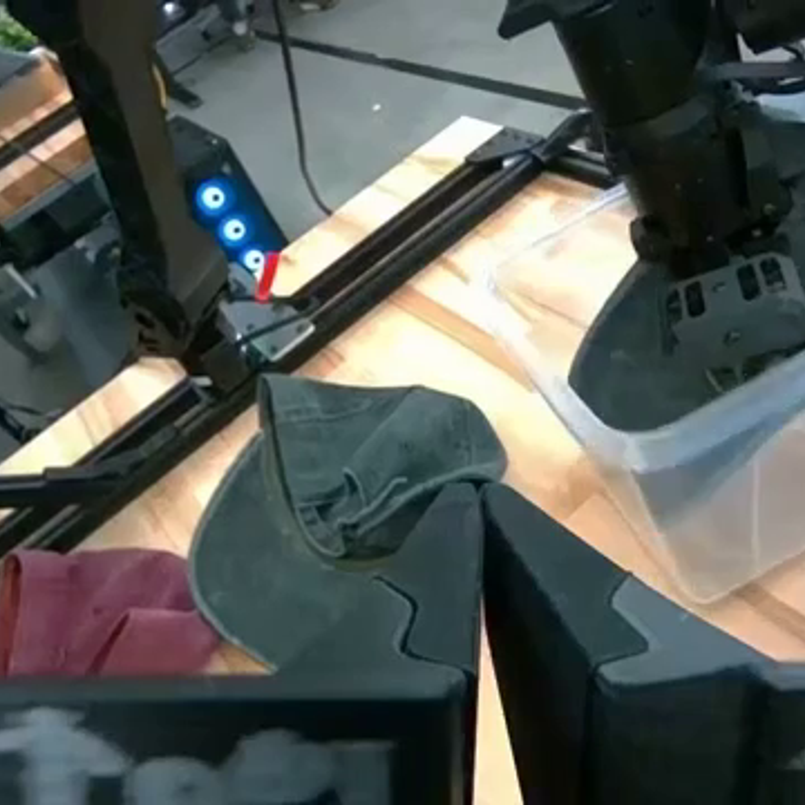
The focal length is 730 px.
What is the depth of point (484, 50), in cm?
314.1
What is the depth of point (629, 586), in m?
0.072
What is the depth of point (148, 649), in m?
0.435
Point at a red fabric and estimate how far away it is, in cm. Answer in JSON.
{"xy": [95, 616], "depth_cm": 52.2}
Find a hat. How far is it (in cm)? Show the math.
Location: (358, 450)
Opposite edges: (195, 590), (424, 390)
Size in the image = sqrt((424 - 195)**2 + (590 - 390)**2) = 304 px
Actual size ~ 20.6 cm
Distance = focal length * actual size / size in the image = 730 * 20.6 / 304 = 49.5 cm
